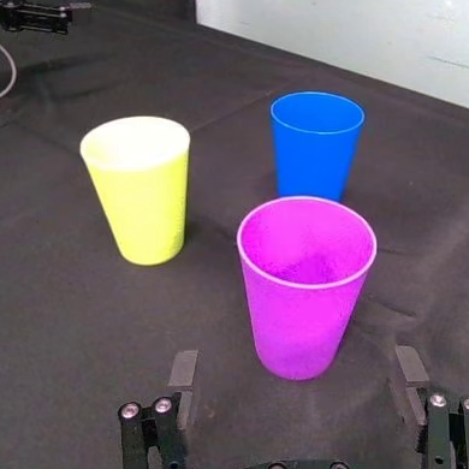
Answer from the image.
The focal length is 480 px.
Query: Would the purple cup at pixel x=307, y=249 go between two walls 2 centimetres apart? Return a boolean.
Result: false
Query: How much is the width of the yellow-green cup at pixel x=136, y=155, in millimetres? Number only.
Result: 52
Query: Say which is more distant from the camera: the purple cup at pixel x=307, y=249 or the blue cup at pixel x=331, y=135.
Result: blue cup
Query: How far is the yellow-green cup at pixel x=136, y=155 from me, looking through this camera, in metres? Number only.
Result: 0.313
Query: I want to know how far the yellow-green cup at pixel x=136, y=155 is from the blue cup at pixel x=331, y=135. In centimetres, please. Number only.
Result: 12.8
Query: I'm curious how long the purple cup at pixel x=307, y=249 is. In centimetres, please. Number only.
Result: 9.0
